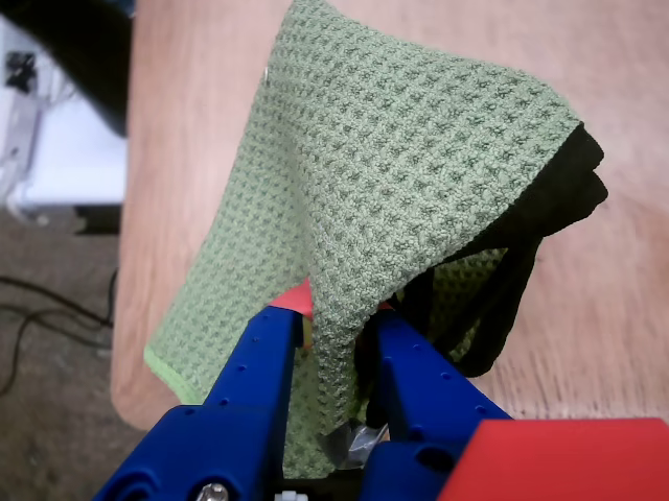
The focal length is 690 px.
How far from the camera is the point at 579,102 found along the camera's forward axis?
0.31 meters

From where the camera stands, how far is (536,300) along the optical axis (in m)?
0.28

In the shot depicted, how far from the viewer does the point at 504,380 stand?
0.28 meters

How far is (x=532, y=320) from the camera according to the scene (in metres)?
0.28

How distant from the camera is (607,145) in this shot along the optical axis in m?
0.30
